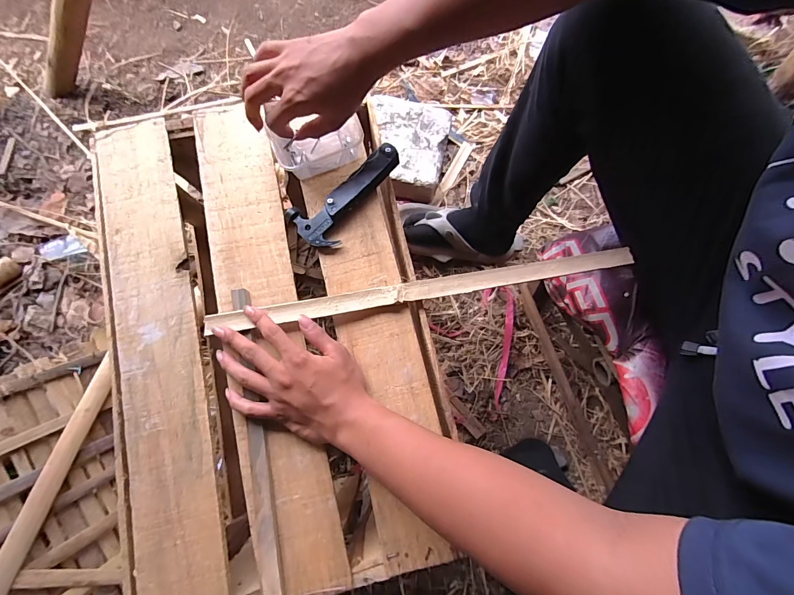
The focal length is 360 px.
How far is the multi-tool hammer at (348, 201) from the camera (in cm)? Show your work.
Opposite edges: (297, 232), (399, 161)
Physical size parallel to the image plane: about 15.6 cm
Size in pixels = sqrt((399 - 297)^2 + (232 - 161)^2) = 124 px
Distance from the camera = focal length * physical size / size in pixels = 360 * 15.6 / 124 = 45.3 cm
